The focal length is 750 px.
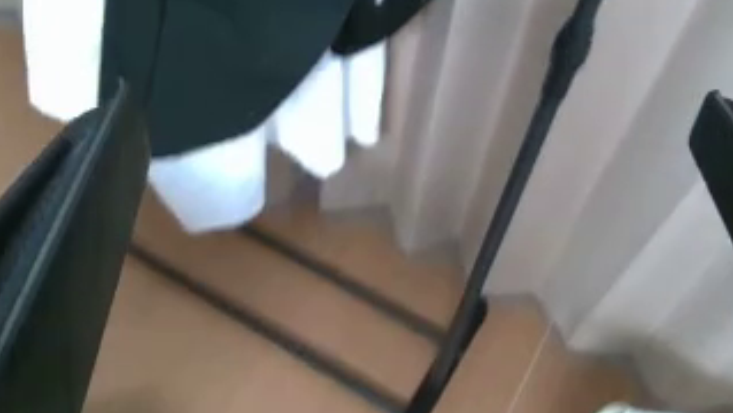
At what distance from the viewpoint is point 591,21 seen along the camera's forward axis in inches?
25.40

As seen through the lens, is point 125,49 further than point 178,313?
No

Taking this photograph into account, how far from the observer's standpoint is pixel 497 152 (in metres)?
1.224

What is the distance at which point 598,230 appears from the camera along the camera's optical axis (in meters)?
1.199

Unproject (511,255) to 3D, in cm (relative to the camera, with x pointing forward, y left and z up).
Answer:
(133.7, -25.8, -8.5)

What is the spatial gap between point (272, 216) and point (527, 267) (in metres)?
0.507

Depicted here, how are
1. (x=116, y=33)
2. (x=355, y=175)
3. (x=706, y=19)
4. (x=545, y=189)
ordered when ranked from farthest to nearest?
(x=355, y=175) > (x=545, y=189) > (x=706, y=19) > (x=116, y=33)

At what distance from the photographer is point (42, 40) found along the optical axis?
2.305 feet

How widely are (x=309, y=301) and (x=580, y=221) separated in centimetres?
50.9

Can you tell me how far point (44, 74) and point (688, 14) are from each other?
73.3 centimetres

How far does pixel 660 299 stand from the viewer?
1224 millimetres

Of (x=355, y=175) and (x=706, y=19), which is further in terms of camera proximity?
(x=355, y=175)

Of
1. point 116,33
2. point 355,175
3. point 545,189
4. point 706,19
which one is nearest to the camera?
point 116,33

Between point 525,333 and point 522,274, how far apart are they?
0.114 meters

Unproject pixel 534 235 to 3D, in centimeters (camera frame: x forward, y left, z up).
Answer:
(128.9, -28.8, -4.7)

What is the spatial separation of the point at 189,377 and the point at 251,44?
0.754m

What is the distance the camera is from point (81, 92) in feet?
2.407

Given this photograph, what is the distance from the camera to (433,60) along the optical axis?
104.7 centimetres

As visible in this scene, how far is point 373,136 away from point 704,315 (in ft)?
1.953

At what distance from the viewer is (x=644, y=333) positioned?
1.328 metres

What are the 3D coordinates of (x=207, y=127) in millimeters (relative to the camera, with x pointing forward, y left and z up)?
(770, 164, 84)

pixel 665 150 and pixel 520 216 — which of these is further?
pixel 520 216

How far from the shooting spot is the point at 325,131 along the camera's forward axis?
41.27 inches
